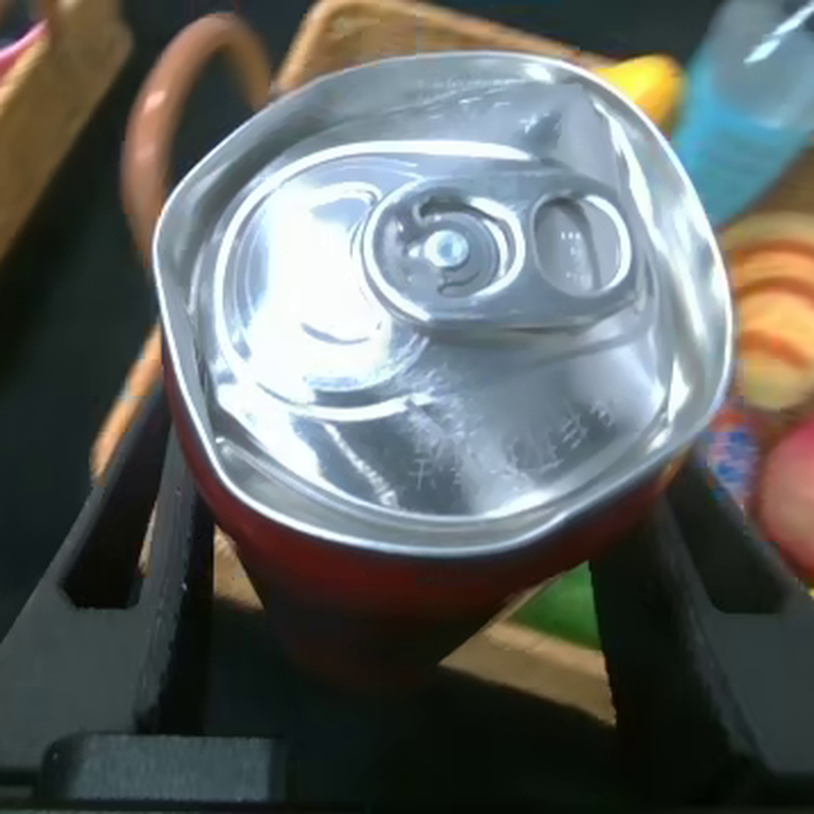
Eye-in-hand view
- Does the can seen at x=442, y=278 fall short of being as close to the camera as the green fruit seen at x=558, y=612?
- No
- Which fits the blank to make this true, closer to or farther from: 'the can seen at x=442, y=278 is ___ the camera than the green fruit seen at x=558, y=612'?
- Closer to
